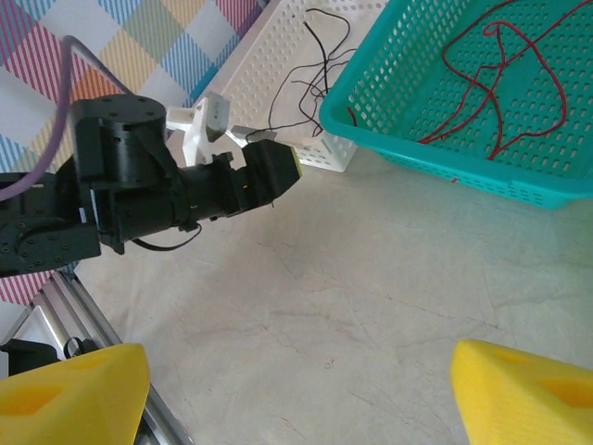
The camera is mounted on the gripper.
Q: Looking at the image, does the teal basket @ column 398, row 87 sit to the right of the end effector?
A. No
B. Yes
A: B
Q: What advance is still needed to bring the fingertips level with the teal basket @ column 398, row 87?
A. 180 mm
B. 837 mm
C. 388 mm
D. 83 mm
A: C
